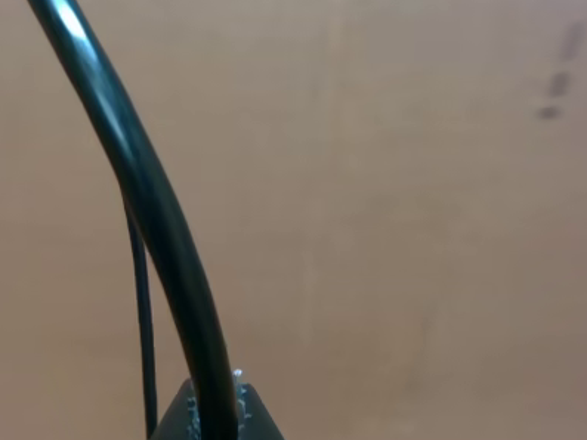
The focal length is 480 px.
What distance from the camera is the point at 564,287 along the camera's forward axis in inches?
21.08

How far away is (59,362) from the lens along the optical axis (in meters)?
0.567

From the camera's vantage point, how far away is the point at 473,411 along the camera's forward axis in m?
0.617

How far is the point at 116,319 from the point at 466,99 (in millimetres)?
430

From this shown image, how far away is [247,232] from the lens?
0.493m

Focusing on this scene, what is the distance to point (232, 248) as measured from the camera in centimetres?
50.0

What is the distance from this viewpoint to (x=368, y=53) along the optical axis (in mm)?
422

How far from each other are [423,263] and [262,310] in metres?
0.178

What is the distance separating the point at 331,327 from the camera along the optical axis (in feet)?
1.809

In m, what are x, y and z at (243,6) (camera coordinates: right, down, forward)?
(-0.043, -0.177, 0.400)

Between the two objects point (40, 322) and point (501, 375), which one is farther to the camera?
point (501, 375)

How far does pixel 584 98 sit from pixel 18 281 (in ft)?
1.930

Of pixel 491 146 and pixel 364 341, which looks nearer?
pixel 491 146

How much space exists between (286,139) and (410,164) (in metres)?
0.118

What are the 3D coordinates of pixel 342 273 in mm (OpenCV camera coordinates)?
(50, 57, 520)

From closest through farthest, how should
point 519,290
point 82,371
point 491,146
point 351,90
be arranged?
point 351,90
point 491,146
point 519,290
point 82,371

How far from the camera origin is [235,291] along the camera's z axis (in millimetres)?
525
